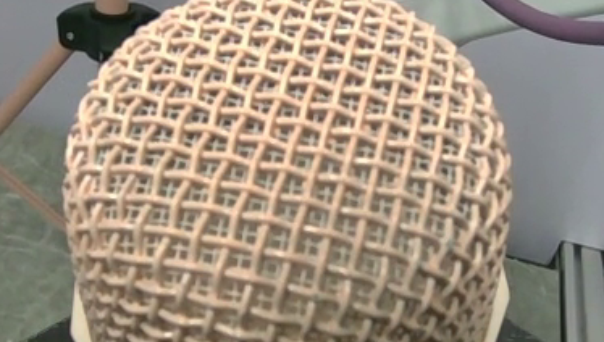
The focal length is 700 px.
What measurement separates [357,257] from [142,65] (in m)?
0.028

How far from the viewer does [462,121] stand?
2.55 inches

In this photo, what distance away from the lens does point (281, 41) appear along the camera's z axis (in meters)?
0.069

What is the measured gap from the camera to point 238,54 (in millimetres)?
68

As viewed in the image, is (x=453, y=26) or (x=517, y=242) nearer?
(x=453, y=26)

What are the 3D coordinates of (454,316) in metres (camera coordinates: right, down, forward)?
(0.014, 0.013, 0.063)

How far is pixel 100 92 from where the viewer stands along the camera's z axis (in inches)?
2.62

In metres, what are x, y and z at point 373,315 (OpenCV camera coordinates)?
(0.006, 0.012, 0.058)

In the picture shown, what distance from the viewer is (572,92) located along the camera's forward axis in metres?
0.633

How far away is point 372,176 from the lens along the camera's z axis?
61mm

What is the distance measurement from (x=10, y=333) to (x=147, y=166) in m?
0.552

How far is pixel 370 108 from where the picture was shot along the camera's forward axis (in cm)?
6.5

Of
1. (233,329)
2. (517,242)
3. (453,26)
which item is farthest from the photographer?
(517,242)

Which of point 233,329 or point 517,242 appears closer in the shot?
point 233,329

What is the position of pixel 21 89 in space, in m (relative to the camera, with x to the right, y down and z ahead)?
(-0.182, -0.053, 0.464)

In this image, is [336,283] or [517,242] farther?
[517,242]

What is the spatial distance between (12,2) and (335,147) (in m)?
0.769

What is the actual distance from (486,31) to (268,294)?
24.3 centimetres

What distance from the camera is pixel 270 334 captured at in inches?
2.25

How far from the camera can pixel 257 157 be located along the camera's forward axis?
0.204ft

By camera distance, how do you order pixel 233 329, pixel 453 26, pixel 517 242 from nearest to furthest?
pixel 233 329 → pixel 453 26 → pixel 517 242

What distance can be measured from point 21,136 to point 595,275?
2.038 ft
